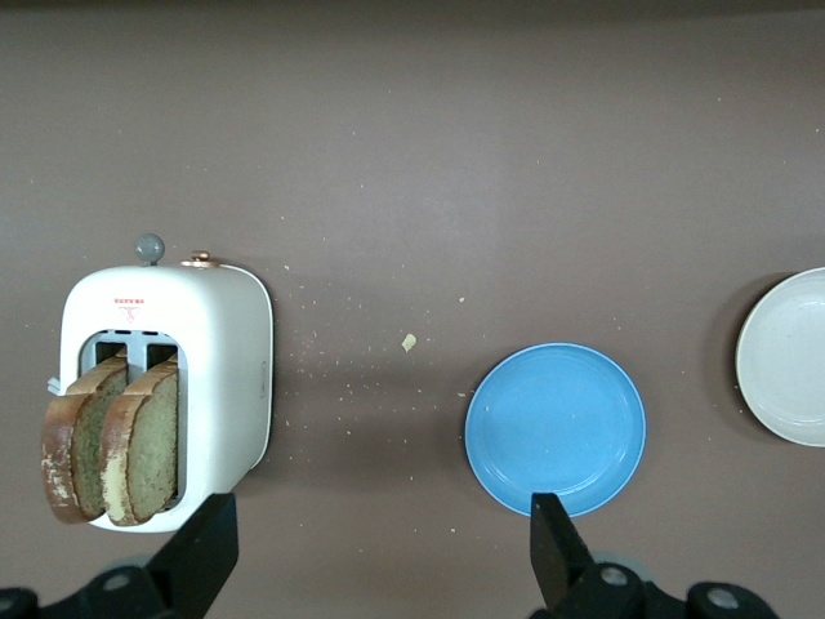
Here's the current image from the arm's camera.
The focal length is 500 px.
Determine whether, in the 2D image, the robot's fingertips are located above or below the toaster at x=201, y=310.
Below
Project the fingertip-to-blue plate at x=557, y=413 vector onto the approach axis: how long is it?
About 387 mm
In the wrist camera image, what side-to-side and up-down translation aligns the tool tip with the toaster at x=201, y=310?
Left by 161 mm, then up by 46 mm
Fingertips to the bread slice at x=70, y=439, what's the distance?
About 280 mm
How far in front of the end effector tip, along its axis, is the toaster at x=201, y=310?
About 237 mm
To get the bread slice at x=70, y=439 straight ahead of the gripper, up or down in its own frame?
Down
